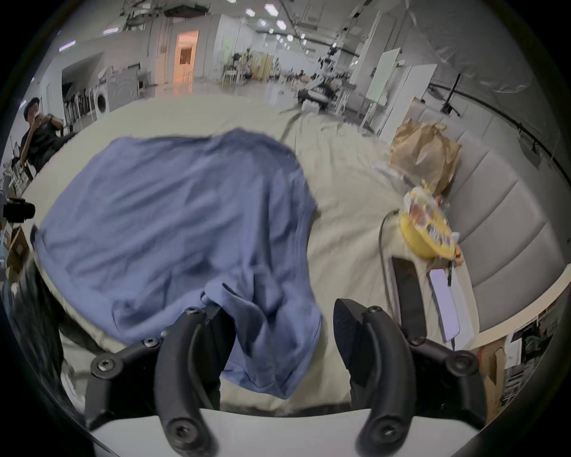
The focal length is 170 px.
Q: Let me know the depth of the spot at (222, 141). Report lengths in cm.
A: 34.9 centimeters.
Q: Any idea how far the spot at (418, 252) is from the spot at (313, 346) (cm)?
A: 31.4 centimeters.
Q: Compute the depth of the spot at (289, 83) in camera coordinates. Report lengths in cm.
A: 473.4 centimeters.
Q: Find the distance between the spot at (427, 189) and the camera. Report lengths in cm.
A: 39.3 centimeters.
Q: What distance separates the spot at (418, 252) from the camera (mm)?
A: 302 millimeters.
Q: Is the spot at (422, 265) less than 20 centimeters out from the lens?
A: No.
